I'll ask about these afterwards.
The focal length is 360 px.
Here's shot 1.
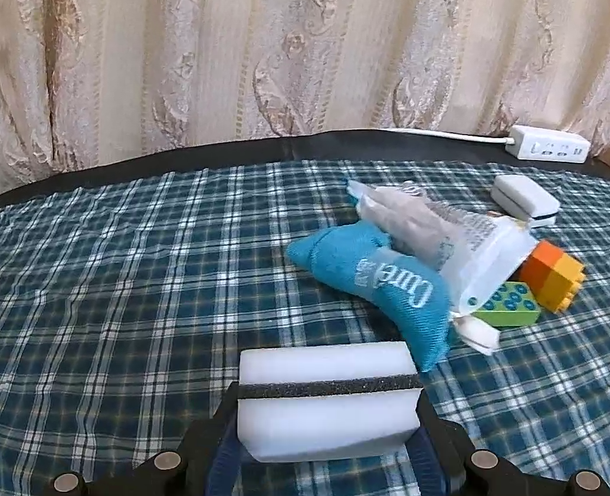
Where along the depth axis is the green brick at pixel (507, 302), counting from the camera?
Estimated at 20.4 centimetres.
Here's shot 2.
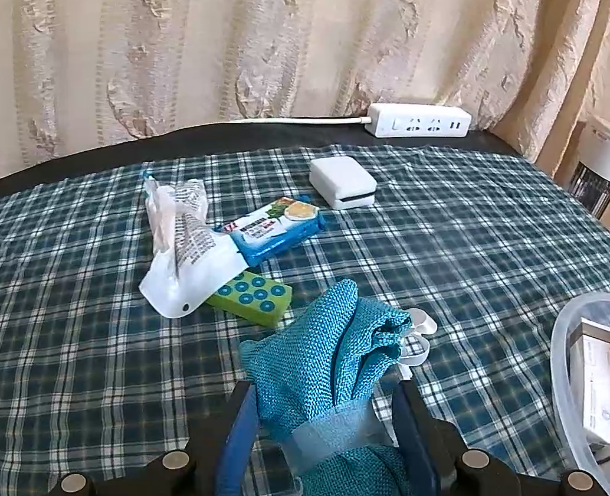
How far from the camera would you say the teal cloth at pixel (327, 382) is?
I'd estimate 10.7 centimetres.
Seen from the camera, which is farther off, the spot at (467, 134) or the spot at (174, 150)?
Looks like the spot at (467, 134).
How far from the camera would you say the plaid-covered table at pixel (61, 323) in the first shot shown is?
Estimated at 20.9 centimetres.
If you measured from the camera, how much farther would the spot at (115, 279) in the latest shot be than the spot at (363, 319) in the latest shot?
Roughly 14.3 centimetres.
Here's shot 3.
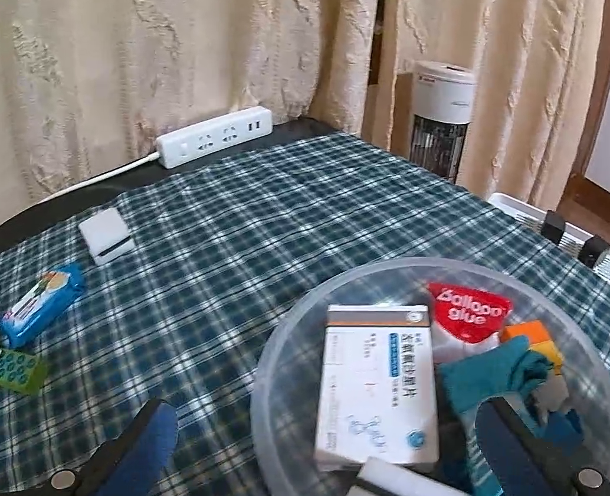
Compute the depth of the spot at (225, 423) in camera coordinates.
The depth is 19.8 centimetres.
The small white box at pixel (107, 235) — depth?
Somewhere near 31.9 centimetres.
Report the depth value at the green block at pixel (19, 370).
That's 20.7 centimetres.
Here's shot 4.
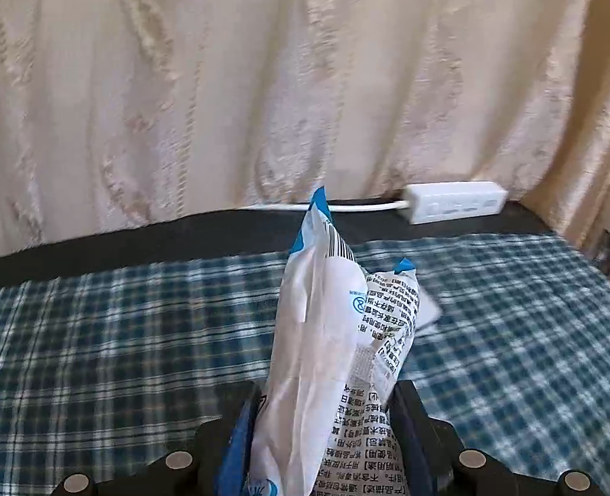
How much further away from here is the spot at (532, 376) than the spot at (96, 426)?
I'd say 6.2 centimetres.
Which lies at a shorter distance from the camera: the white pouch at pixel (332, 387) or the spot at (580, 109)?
It's the white pouch at pixel (332, 387).
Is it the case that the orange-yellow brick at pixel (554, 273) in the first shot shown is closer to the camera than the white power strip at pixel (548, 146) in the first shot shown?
Yep.
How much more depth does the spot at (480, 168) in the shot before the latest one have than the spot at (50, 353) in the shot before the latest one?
I'd say 66.4 centimetres.
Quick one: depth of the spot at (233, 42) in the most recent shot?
About 29.7 centimetres.
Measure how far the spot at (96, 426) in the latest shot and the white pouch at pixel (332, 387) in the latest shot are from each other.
Just about 20.0 centimetres.
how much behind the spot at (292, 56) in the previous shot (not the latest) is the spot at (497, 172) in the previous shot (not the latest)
The spot at (497, 172) in the previous shot (not the latest) sits 35.2 centimetres further back.
